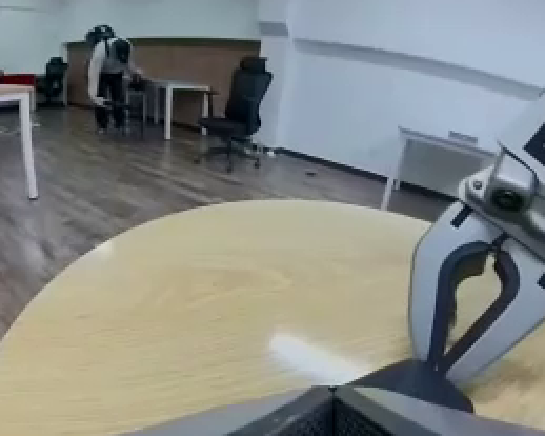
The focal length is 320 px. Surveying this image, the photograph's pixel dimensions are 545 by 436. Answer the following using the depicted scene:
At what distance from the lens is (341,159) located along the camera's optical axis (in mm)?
3858

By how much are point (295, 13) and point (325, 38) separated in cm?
51.7

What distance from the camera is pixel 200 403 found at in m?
0.168

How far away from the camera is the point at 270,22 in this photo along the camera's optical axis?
357.3 centimetres

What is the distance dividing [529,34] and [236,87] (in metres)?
3.132

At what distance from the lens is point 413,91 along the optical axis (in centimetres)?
317.6

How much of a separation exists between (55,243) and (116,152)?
6.761 ft

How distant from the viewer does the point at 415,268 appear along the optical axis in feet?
0.607

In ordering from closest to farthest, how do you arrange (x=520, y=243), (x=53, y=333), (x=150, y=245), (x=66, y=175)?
(x=520, y=243), (x=53, y=333), (x=150, y=245), (x=66, y=175)

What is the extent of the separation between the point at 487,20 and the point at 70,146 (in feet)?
15.591

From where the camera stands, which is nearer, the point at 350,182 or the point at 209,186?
the point at 209,186

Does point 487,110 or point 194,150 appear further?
point 194,150

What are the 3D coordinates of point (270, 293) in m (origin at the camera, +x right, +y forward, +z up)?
(-0.003, 0.270, -0.065)

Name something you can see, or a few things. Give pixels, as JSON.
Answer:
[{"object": "case", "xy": [428, 382]}]

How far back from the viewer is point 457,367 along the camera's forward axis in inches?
6.00

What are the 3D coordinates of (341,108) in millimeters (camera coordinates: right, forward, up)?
(808, 3672, 1334)

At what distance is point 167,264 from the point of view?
28.9 cm

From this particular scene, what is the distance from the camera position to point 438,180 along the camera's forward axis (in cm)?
330.5
